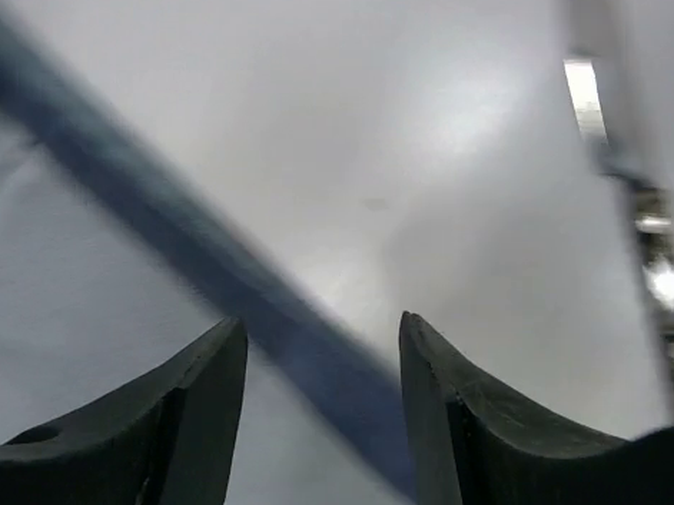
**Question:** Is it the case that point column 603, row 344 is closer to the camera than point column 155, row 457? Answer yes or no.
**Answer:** No

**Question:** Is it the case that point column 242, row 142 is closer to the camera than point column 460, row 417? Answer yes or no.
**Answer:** No

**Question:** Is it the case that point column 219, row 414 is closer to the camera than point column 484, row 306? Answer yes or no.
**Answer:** Yes

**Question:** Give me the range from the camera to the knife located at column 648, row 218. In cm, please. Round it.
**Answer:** 21

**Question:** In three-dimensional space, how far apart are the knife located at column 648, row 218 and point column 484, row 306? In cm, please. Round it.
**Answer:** 7

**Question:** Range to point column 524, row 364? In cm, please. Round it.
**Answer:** 22

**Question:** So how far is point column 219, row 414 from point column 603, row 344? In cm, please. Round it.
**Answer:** 16

